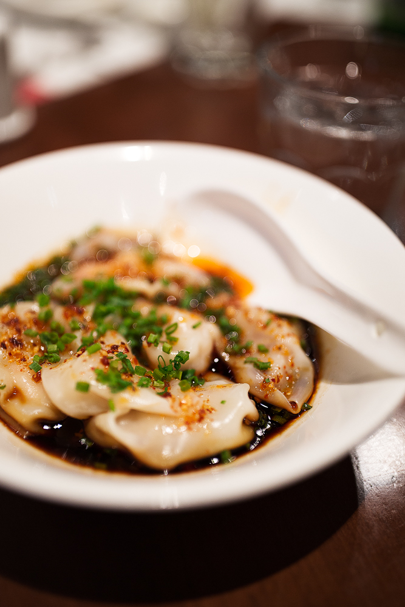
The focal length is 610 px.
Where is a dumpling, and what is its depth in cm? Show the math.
Pixel: (182, 427)
Endpoints: (90, 437), (256, 411)
Apparent span = √((256 − 90)² + (437 − 411)²) = 168 px
Actual span ≈ 5.7 cm
Distance from the camera = focal length × actual span / apparent span = 610 × 5.7 / 168 = 20.7 cm
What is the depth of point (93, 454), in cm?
20.6
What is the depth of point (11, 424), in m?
0.211
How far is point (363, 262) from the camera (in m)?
0.238
